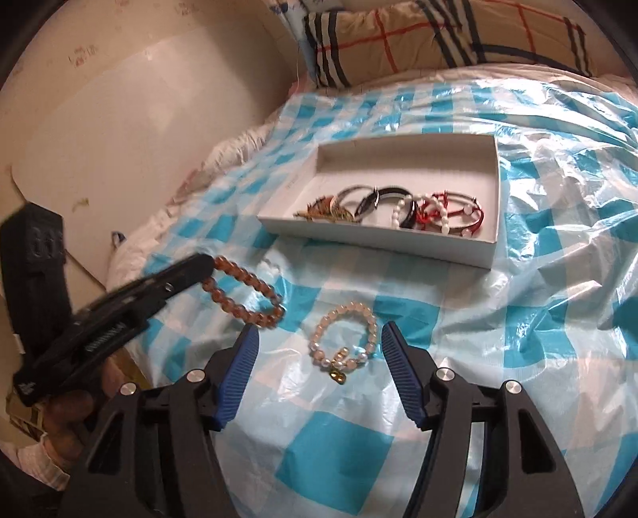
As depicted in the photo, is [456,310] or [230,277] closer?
[456,310]

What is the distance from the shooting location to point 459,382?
0.221ft

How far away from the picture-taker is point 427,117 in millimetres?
377

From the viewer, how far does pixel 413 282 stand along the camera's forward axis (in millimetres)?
197

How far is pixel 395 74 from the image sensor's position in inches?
25.34

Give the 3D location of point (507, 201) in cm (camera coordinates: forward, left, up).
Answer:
(19.4, -19.4, 6.8)

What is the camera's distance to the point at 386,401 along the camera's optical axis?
4.97 inches

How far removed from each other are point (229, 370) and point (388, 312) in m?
0.138

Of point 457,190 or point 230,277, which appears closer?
point 457,190

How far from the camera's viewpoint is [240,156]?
674 millimetres

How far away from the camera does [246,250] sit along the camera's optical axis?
1.146 ft

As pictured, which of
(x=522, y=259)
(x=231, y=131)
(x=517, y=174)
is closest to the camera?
(x=522, y=259)

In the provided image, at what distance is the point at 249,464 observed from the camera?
0.369 feet

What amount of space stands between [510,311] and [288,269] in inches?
8.72

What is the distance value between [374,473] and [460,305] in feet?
0.441

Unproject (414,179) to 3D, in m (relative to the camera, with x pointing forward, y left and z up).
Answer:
(0.276, -0.117, 0.109)

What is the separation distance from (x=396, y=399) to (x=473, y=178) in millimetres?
249
